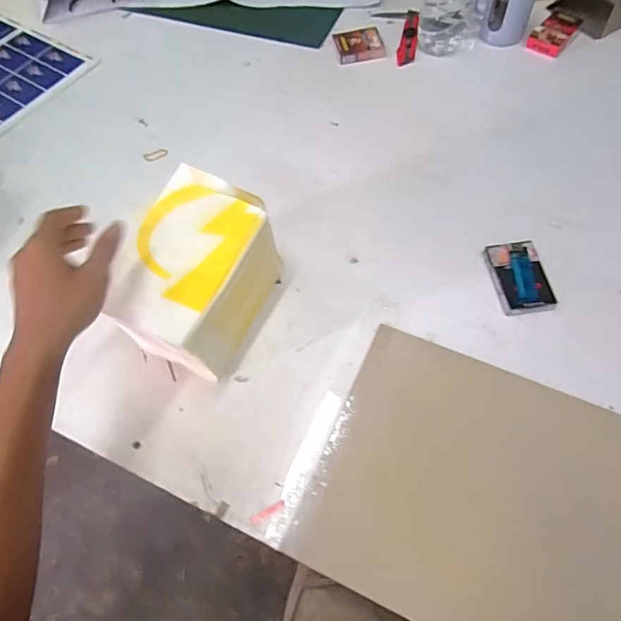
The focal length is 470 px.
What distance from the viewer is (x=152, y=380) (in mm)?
585

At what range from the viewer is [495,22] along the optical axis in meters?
0.867

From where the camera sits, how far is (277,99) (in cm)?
81.9

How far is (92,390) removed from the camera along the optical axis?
58.1 centimetres

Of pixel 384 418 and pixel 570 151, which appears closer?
pixel 384 418

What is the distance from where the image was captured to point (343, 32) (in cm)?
88.9

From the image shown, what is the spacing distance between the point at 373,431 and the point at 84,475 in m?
0.969

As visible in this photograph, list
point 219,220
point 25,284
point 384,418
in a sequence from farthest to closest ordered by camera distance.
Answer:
point 384,418 → point 219,220 → point 25,284

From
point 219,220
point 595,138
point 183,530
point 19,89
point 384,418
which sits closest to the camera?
point 219,220

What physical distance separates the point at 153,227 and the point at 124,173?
29.8 cm

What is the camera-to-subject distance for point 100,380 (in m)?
0.587

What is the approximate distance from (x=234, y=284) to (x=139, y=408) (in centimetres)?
20.1

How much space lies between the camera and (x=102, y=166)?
2.478 feet

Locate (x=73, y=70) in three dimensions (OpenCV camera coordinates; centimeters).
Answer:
(-45.0, -45.5, 88.2)

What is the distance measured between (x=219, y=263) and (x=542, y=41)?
2.541ft

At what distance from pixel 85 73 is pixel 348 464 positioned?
85.4 centimetres

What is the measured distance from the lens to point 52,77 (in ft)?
2.898

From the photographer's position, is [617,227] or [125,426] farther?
[617,227]

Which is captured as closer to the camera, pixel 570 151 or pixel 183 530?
pixel 570 151

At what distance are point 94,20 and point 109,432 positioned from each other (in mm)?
878

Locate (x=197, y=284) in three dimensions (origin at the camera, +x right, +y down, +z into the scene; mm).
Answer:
(-119, -27, 489)

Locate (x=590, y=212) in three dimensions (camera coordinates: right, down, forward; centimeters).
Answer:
(40.8, -14.4, 68.0)

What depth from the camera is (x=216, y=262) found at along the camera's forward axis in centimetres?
50.2
